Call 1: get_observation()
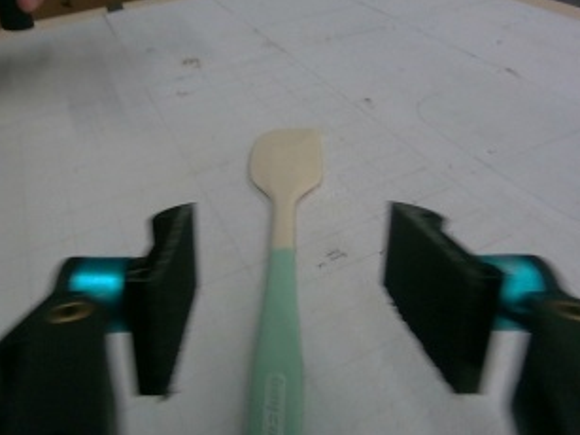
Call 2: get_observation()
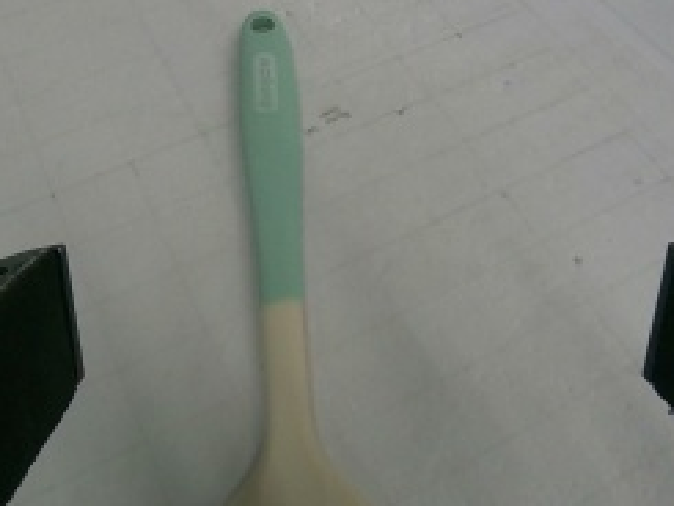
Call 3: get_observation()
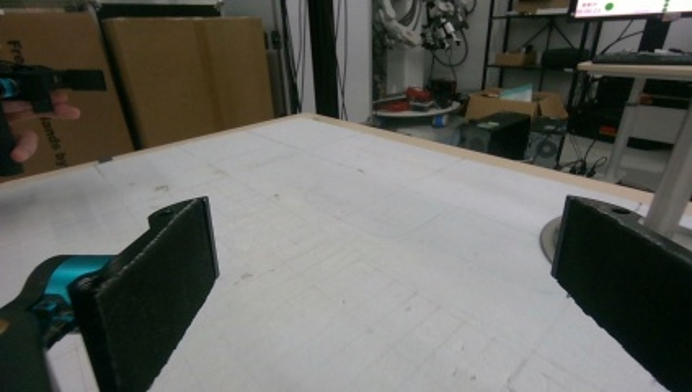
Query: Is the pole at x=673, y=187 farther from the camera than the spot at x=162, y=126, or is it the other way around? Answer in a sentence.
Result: Of the pole at x=673, y=187 and the spot at x=162, y=126, the more distant from the viewpoint is the spot at x=162, y=126.
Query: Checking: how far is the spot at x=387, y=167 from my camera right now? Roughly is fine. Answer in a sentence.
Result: The distance between the camera and the spot at x=387, y=167 comes out to 477 millimetres.
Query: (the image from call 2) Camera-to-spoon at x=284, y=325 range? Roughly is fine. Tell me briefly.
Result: The depth of the spoon at x=284, y=325 is 158 millimetres.
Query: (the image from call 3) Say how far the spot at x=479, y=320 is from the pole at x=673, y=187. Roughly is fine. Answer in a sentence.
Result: As the crow flies, the spot at x=479, y=320 to the pole at x=673, y=187 is 165 millimetres.
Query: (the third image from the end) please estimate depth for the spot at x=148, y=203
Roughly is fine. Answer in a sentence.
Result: The spot at x=148, y=203 lies at roughly 219 millimetres from the camera.
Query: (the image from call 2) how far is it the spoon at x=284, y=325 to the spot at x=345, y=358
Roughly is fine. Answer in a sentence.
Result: The distance from the spoon at x=284, y=325 to the spot at x=345, y=358 is 18 millimetres.
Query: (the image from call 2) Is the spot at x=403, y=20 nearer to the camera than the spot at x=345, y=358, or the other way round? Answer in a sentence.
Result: In the comparison between the spot at x=345, y=358 and the spot at x=403, y=20, the closer to the camera is the spot at x=345, y=358.
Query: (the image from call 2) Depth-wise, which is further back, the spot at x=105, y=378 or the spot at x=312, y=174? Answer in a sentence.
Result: Of the spot at x=105, y=378 and the spot at x=312, y=174, the camera is farther from the spot at x=312, y=174.
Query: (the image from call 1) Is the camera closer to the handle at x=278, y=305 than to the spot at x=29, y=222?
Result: yes
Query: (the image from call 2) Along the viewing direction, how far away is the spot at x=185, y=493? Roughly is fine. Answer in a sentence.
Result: Seen from the camera, the spot at x=185, y=493 lies at a depth of 139 millimetres.
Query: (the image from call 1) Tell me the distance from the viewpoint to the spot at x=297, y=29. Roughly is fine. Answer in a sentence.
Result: From where the picture was taken, the spot at x=297, y=29 is about 399 millimetres away.
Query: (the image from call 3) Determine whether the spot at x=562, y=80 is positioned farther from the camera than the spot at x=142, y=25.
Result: yes
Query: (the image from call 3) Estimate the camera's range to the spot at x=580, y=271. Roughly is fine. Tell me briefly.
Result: The spot at x=580, y=271 is at a depth of 80 millimetres.
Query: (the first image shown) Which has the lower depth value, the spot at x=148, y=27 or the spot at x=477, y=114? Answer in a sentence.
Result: Of the spot at x=148, y=27 and the spot at x=477, y=114, the shallower in depth is the spot at x=477, y=114.
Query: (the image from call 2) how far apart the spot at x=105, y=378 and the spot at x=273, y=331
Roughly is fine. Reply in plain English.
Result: Straight-line distance, the spot at x=105, y=378 to the spot at x=273, y=331: 44 millimetres.
